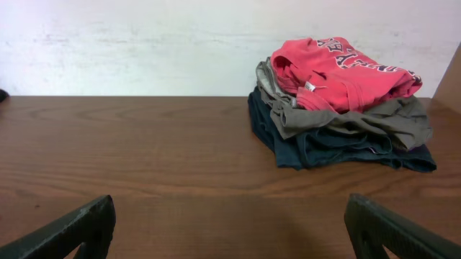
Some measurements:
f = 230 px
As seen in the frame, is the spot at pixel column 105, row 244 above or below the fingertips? In the frame, the spot at pixel column 105, row 244 is below the fingertips.
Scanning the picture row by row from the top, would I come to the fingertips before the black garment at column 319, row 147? No.
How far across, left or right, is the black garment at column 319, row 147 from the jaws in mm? 137 mm to the right to line up with the black garment at column 319, row 147.
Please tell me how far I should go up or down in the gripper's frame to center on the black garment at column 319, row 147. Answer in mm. For the arm to point straight at the black garment at column 319, row 147, its up/down shift in the end effector's frame is 104 mm down.
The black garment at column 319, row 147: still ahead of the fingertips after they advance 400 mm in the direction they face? no
